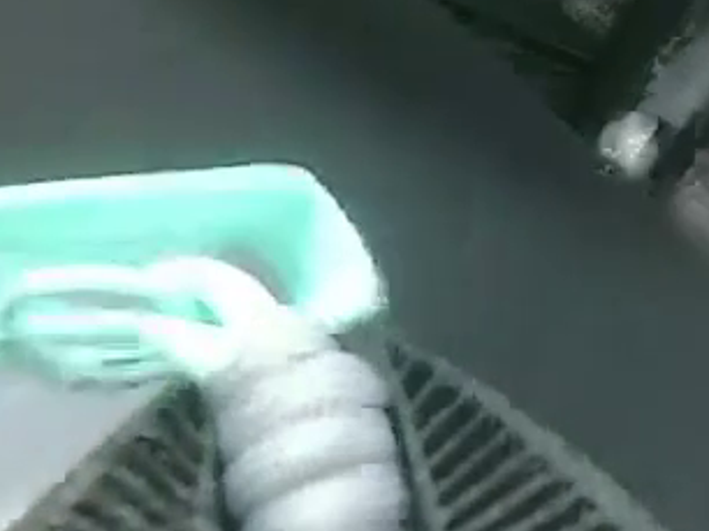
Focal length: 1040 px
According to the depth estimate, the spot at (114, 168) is 16.1 inches from the camera.
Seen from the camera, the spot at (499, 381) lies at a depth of 15.5 inches.
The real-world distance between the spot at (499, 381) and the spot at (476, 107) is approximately 5.6 inches.
